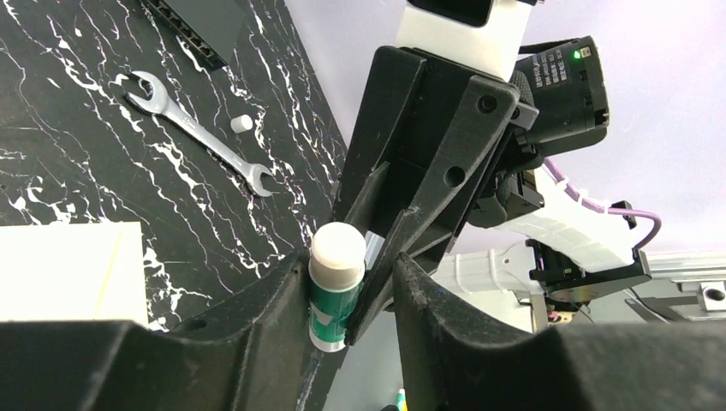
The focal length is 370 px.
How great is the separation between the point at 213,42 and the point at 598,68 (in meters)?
0.420

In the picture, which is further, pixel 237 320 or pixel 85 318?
pixel 85 318

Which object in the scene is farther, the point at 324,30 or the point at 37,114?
the point at 324,30

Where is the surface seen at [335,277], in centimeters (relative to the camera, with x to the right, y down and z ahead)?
(-0.7, 2.2, 11.8)

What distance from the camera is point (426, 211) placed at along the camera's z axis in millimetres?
156

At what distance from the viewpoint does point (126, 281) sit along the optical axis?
1.108ft

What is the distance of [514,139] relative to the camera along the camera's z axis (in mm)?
264

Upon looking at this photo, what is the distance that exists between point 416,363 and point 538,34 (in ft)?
2.209

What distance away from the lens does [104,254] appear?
12.76 inches

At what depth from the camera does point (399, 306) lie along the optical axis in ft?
0.361

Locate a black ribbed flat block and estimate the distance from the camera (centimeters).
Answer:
(202,30), 44.0 centimeters

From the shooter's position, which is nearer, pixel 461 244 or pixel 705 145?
pixel 705 145

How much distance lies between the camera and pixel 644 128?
2.088 ft

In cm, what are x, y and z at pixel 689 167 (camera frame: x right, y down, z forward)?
(59.9, -7.5, 65.6)

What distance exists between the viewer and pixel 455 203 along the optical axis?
0.182 meters

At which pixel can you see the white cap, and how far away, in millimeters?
(336, 249), 116 millimeters

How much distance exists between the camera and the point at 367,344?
0.744 m

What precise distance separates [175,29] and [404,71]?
385 millimetres

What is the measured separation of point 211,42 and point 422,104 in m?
0.384
